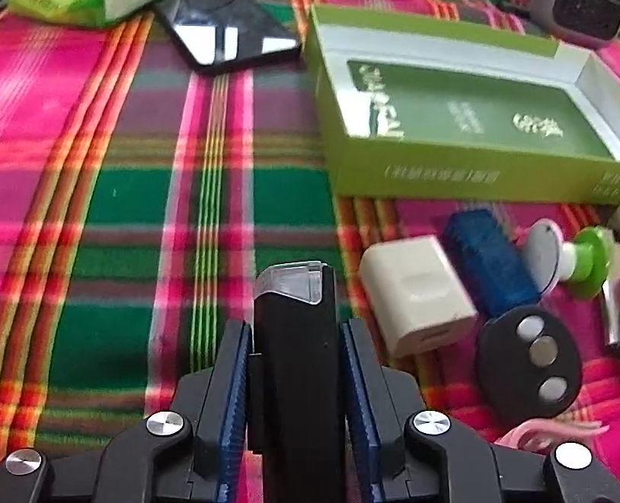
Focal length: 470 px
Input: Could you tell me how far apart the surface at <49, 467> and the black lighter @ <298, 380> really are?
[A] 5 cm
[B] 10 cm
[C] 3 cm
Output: [A]
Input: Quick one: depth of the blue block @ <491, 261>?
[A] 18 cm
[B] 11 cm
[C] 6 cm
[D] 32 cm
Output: [A]
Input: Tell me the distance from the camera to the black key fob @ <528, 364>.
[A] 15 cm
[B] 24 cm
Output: [A]
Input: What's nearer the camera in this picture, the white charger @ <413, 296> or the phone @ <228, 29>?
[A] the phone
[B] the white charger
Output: [B]
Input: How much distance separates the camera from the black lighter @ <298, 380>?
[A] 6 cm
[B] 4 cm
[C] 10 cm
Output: [C]
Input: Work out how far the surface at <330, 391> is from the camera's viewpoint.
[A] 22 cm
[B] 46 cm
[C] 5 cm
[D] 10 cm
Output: [D]
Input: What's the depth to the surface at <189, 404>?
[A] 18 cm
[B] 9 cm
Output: [B]
